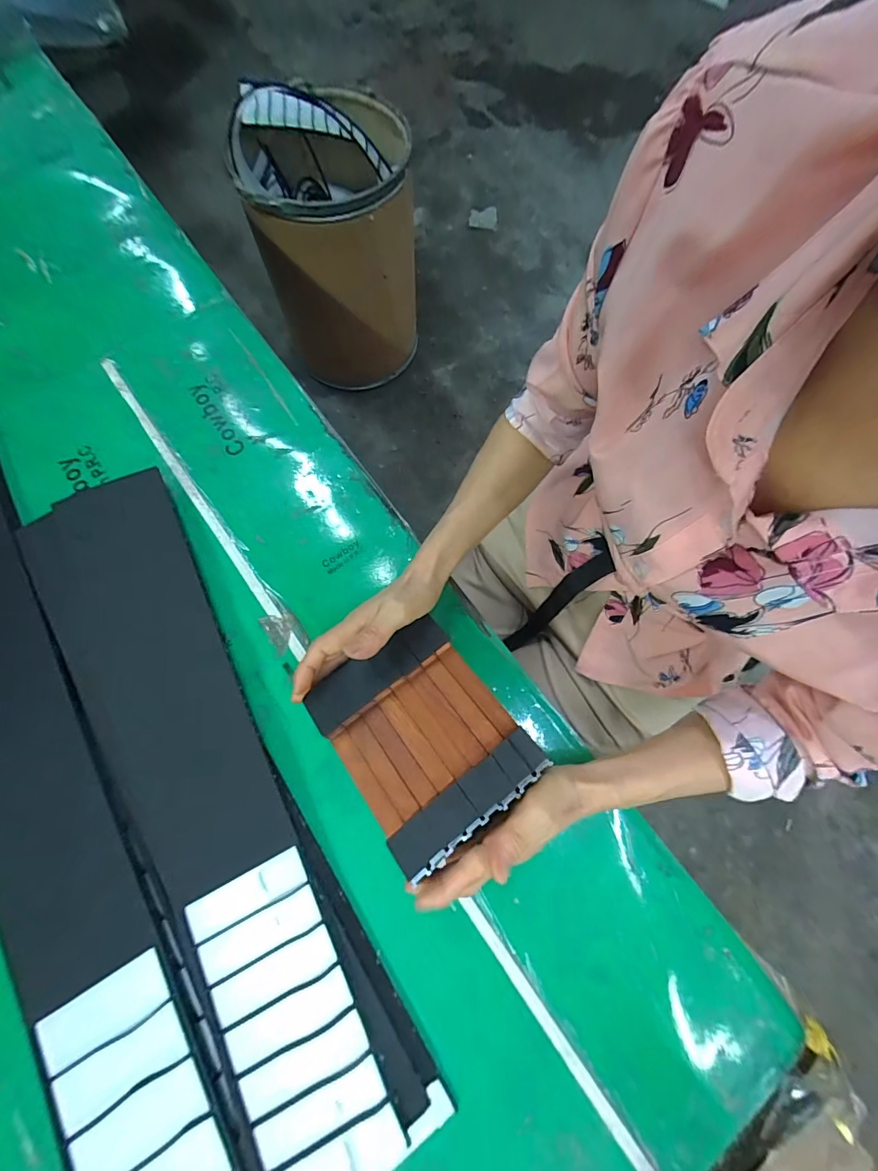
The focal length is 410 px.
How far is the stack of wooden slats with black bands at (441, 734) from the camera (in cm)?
31.1
